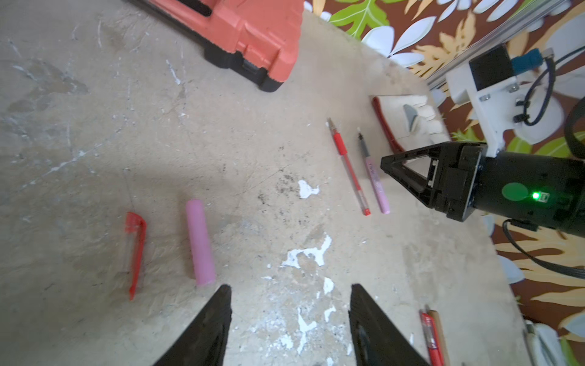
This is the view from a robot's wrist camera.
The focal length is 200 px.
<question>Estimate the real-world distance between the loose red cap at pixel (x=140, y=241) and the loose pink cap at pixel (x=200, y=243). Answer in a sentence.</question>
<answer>The distance of the loose red cap at pixel (x=140, y=241) from the loose pink cap at pixel (x=200, y=243) is about 39mm.</answer>
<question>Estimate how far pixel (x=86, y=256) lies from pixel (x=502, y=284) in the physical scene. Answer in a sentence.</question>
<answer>In the real scene, pixel (x=502, y=284) and pixel (x=86, y=256) are separated by 696mm, point to point.</answer>
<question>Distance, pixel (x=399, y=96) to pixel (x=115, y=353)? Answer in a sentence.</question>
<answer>The estimated distance from pixel (x=115, y=353) to pixel (x=399, y=96) is 540mm.</answer>
